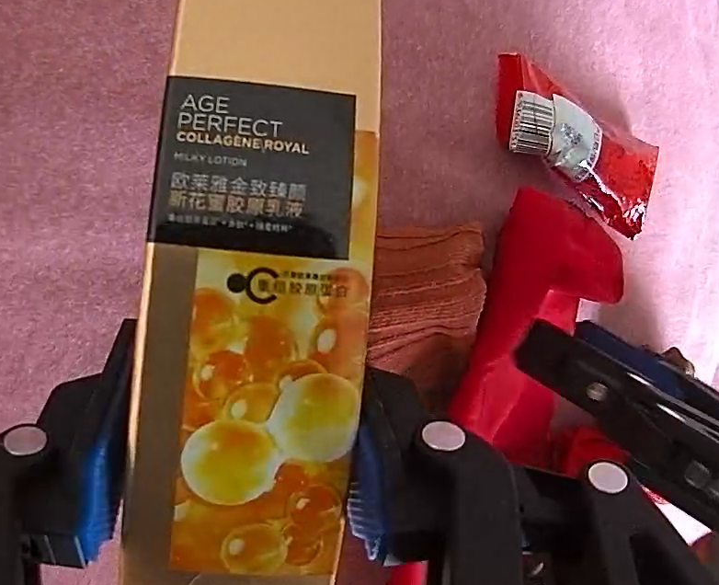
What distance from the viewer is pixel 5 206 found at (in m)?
0.13

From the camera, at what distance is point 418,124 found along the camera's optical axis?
0.19 metres

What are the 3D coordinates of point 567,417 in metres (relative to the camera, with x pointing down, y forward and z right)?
(0.059, 0.246, 0.097)

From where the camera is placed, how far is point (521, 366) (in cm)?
18.6

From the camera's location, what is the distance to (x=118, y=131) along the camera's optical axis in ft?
0.46

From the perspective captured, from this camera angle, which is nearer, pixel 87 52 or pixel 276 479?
pixel 276 479

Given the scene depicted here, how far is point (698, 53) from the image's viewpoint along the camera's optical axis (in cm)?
29.8

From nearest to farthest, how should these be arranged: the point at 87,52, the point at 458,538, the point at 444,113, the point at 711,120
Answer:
the point at 458,538
the point at 87,52
the point at 444,113
the point at 711,120

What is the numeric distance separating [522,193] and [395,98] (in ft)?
0.18

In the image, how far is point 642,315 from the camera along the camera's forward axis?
0.923 feet

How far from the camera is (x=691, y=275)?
0.31 metres

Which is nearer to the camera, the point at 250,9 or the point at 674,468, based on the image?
the point at 250,9

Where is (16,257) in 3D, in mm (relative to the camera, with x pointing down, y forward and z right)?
(-7, 132, -91)

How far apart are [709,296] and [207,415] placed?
1.181 ft

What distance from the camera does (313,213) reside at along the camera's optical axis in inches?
3.39

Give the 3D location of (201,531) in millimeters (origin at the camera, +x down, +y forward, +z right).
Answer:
(39, 82, -23)

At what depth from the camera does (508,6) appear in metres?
0.20

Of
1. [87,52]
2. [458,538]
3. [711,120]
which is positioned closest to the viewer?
[458,538]

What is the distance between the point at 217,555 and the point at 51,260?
96 mm

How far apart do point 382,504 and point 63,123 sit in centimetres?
12.4

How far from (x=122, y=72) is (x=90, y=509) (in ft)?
0.39

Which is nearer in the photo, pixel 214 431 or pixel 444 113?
pixel 214 431

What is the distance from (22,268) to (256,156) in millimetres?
90
